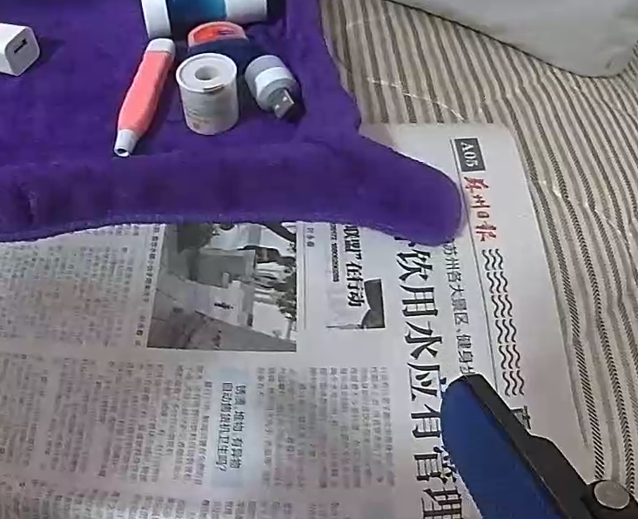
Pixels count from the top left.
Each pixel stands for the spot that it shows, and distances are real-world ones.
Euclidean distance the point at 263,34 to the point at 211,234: 14 cm
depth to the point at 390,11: 34 cm
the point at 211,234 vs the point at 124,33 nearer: The point at 211,234
